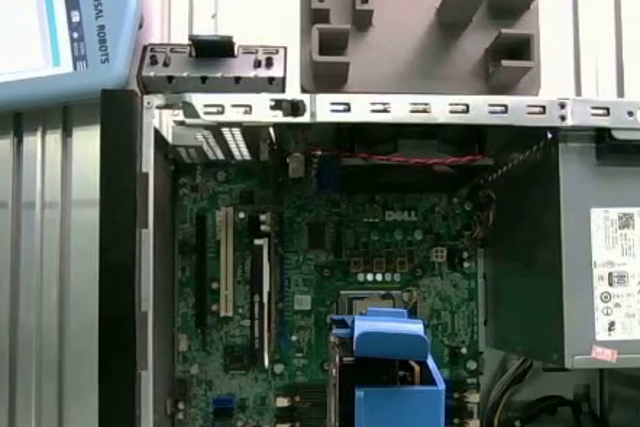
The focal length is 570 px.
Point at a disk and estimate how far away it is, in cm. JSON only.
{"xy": [393, 420], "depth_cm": 11.7}
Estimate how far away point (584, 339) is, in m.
0.331
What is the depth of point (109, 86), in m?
0.444
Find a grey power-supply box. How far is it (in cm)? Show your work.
Position in the image: (607, 269)
Edge pixels: (589, 132), (591, 366)
Span in pixels = √((591 − 589)² + (366 − 132)²) = 234 px
True span ≈ 13.8 cm
Distance = focal length × true span ÷ span in pixels = 570 × 13.8 ÷ 234 = 33.6 cm
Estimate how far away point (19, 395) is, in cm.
46.2
